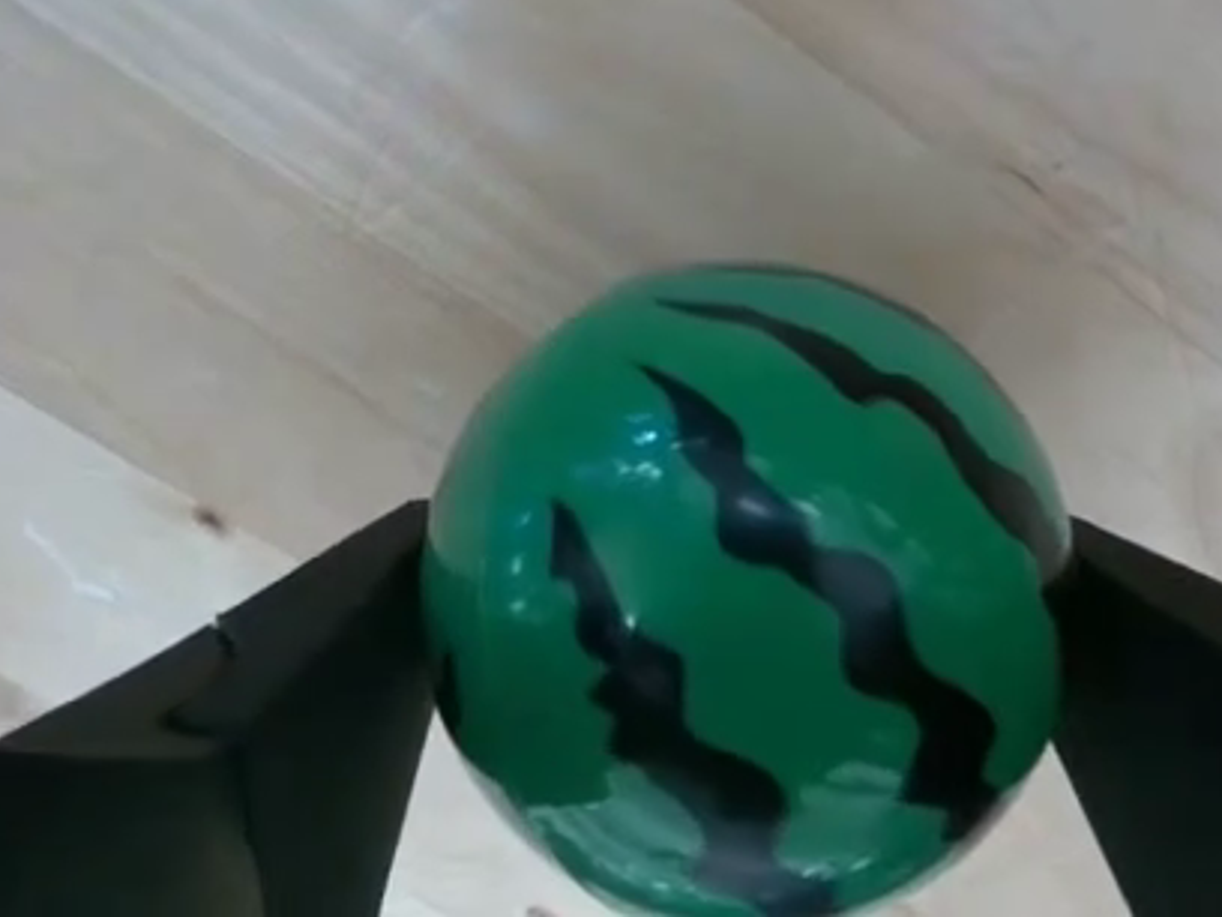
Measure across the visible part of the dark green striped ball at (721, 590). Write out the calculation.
Physical size ~ 5.2 cm
Edge pixels: (426, 590), (1040, 590)
Size in the image = 1040 - 426 = 614 px
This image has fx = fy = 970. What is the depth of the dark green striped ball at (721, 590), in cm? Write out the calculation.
Depth = focal length * physical size / size in the image = 970 * 5.2 / 614 = 8.2 cm
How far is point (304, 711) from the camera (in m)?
0.068
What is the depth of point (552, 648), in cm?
7.8
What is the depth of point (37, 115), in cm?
11.3
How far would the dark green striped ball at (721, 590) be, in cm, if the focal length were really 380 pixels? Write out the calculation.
Depth = focal length * physical size / size in the image = 380 * 5.2 / 614 = 3.2 cm
